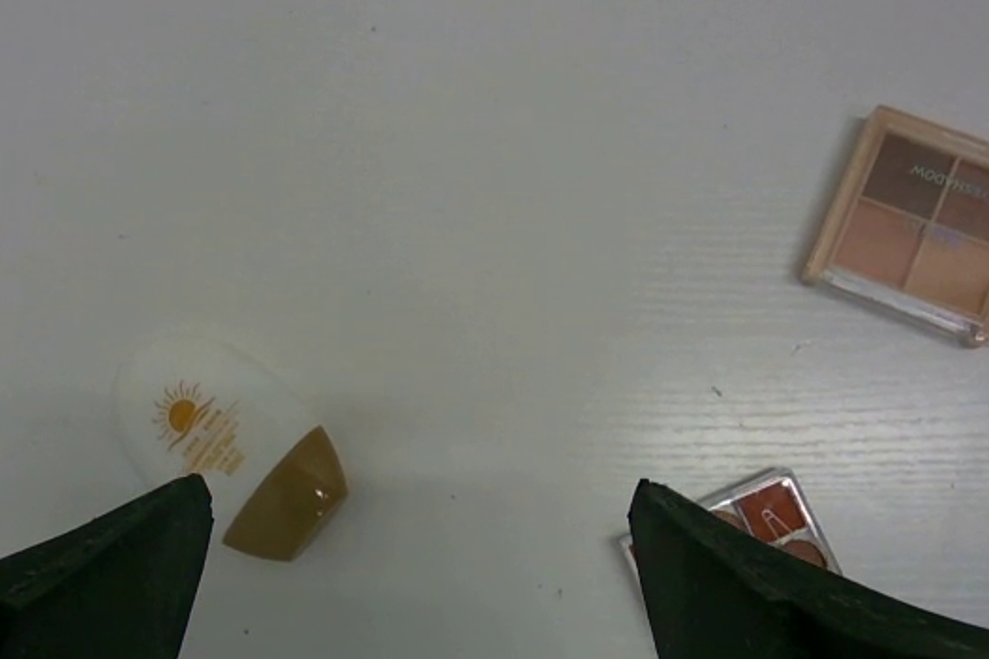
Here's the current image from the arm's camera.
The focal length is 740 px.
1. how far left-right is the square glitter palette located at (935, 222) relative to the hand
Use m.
right 0.180
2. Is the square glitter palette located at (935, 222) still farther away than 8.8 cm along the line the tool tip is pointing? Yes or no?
yes
